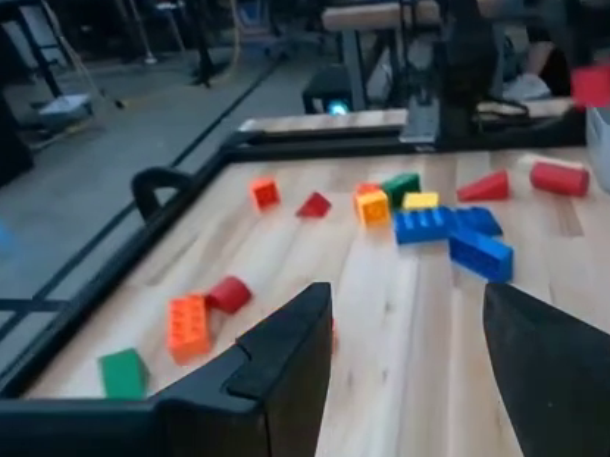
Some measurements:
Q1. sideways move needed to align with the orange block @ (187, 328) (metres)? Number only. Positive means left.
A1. 0.166

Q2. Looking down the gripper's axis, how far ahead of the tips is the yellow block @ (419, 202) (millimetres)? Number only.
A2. 425

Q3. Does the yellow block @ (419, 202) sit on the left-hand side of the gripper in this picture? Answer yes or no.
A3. No.

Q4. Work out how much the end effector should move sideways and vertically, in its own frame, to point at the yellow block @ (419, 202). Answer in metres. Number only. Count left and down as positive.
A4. [-0.053, 0.108]

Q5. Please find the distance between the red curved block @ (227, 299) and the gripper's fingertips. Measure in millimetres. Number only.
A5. 374

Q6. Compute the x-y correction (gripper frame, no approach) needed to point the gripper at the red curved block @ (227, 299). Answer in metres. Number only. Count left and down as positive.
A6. [0.141, 0.167]

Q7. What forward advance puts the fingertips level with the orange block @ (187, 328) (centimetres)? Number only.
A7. 26.5

